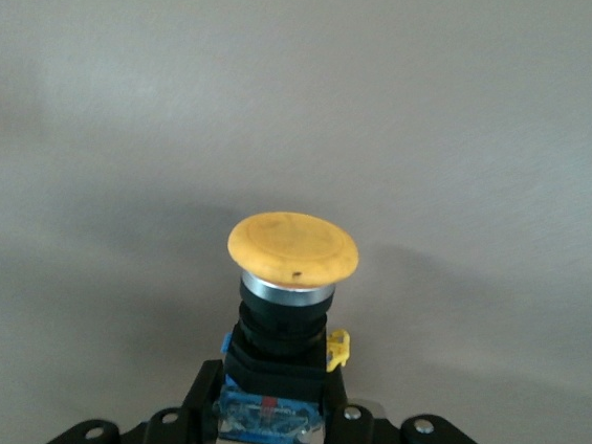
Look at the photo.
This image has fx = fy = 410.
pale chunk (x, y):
no pale chunk in this image
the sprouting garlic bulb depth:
not in the image
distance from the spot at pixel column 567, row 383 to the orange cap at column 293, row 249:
164 mm
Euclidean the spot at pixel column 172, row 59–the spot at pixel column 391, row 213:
144 mm
